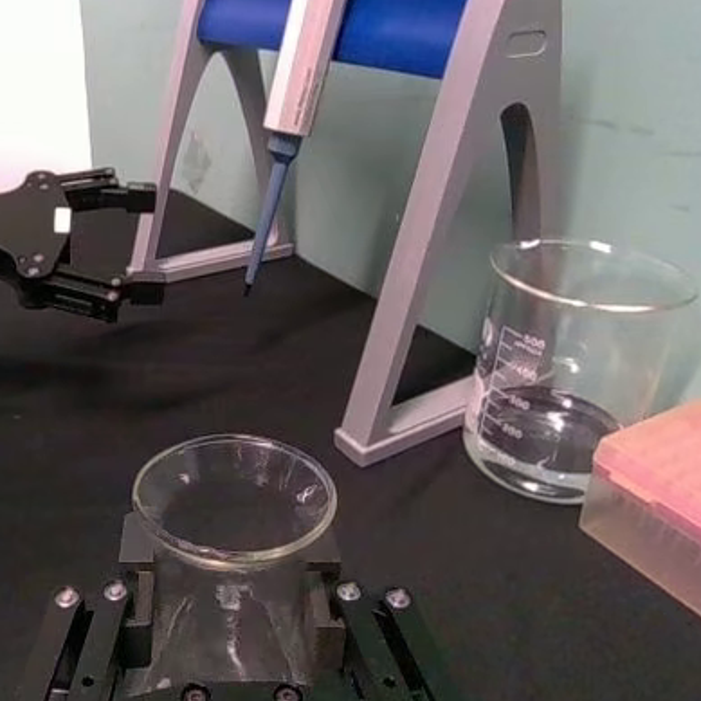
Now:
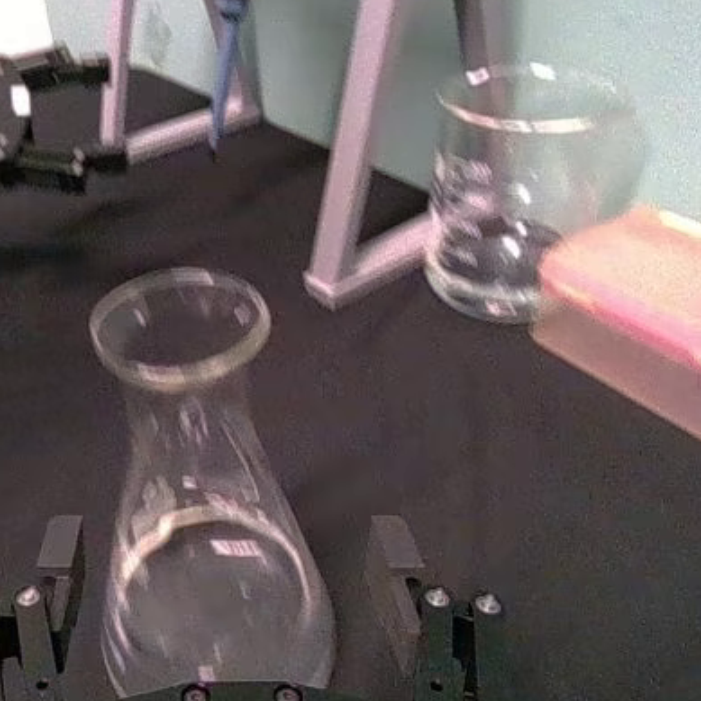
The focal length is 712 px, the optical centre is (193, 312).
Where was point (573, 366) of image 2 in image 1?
[628, 566]
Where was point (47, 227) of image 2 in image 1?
[68, 344]
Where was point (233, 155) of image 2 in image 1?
[264, 289]
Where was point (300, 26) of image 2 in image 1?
[342, 171]
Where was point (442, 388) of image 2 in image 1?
[482, 576]
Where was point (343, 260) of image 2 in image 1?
[378, 418]
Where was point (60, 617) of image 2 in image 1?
on the gripper
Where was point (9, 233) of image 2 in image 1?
[29, 345]
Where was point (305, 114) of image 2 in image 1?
[340, 253]
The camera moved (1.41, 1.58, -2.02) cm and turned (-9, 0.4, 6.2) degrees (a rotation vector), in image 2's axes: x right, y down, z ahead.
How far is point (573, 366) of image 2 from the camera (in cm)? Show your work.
In image 1: (628, 566)
Lens distortion: small
With the camera's turn undone = (628, 566) rotated by (9, -0.4, -6.2) degrees = (623, 400)
Parallax in x = 623 - 573 = 50 px
Pixels from centre = 623 - 193 = 430 px
Depth = (focal length · move right - pixels from centre · move ahead) / parallax = (712 · 1.41 - 430 · (-2.02)) / 50 = (1003.92 - (-868.6)) / 50 = 1872.52 / 50 = 37.5 cm
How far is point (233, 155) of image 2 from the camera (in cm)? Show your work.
In image 1: (264, 289)
Lens distortion: small
With the camera's turn undone = (264, 289) rotated by (9, -0.4, -6.2) degrees = (251, 168)
Parallax in x = 251 - 233 = 18 px
Pixels from centre = 251 - 193 = 58 px
Depth = (focal length · move right - pixels from centre · move ahead) / parallax = (712 · 1.41 - 58 · (-2.02)) / 18 = (1003.92 - (-117.16)) / 18 = 1121.08 / 18 = 62.3 cm
